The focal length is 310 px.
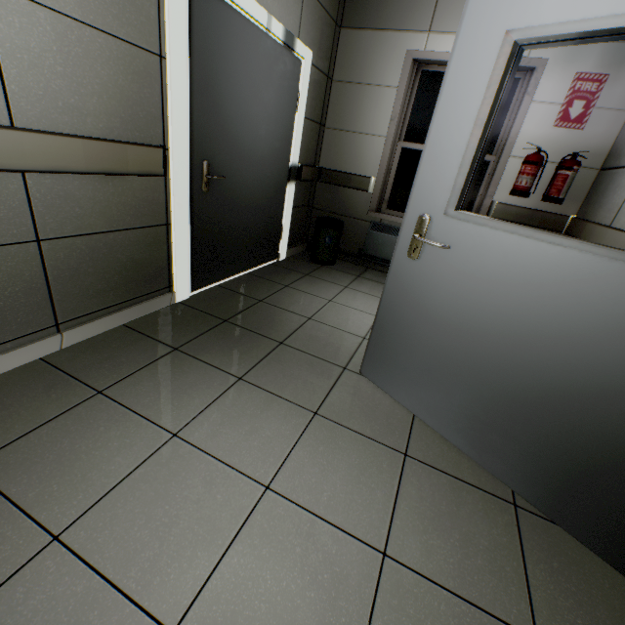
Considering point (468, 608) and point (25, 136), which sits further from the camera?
point (25, 136)

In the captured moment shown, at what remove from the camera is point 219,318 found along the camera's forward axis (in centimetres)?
246

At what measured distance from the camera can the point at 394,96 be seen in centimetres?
359

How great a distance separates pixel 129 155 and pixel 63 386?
51.8 inches

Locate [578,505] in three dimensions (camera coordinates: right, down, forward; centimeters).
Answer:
(107, 78, 126)

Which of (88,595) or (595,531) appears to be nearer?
(88,595)

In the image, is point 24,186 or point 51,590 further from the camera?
point 24,186

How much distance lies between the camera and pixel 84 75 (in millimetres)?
1531

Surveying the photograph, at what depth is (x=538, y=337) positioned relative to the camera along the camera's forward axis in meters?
1.26

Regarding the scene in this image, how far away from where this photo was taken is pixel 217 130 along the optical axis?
2.39 meters

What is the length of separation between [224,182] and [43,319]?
1639 millimetres

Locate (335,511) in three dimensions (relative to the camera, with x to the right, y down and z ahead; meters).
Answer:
(0.09, 0.80, 1.25)

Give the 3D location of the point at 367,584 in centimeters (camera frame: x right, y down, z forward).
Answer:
(19, 92, 105)

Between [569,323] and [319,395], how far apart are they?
1231 millimetres

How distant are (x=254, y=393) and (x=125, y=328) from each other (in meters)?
1.06

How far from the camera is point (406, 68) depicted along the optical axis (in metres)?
3.44

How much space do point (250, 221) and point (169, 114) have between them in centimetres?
126

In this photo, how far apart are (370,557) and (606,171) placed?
12.5ft

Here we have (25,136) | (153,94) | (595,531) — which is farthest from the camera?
(153,94)

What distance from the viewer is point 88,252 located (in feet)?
5.97

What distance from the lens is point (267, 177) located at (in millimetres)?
3186

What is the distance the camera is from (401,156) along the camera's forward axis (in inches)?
153

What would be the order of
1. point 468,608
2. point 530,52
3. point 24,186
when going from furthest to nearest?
point 530,52 → point 24,186 → point 468,608
